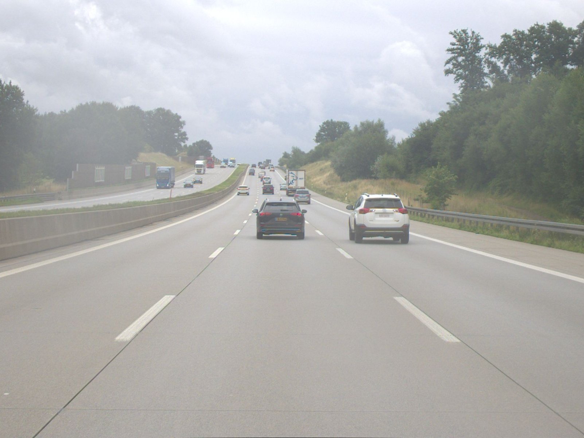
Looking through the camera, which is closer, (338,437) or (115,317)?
(338,437)

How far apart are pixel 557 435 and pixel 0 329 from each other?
785cm

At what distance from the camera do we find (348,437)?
8123 mm

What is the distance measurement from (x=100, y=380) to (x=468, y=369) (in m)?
3.29

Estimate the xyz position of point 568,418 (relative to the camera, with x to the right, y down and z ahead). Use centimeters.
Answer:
(195, 140, 885)

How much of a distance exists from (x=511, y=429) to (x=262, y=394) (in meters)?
2.22

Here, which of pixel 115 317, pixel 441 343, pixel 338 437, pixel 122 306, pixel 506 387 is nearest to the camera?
pixel 338 437

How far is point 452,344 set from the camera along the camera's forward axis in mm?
13155

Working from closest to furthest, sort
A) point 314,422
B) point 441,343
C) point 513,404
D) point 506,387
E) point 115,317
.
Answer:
point 314,422, point 513,404, point 506,387, point 441,343, point 115,317

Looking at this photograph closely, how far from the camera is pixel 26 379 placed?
10.4 meters

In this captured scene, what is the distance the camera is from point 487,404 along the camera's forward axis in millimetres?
9372

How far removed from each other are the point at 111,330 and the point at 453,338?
153 inches

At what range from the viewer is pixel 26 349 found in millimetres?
12395

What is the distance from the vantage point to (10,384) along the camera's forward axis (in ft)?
33.0

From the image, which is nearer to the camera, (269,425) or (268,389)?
(269,425)

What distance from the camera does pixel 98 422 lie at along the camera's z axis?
8.48 m

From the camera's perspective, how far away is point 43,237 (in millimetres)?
33836

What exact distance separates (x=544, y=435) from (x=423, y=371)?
2996 mm

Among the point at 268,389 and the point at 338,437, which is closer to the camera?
the point at 338,437

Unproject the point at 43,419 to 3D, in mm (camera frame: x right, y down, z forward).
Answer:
(-1705, 1371, 8596)

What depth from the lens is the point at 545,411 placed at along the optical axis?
9148mm

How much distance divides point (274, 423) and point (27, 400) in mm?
2038

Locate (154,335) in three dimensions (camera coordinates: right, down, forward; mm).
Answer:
(-1483, 1254, 13491)
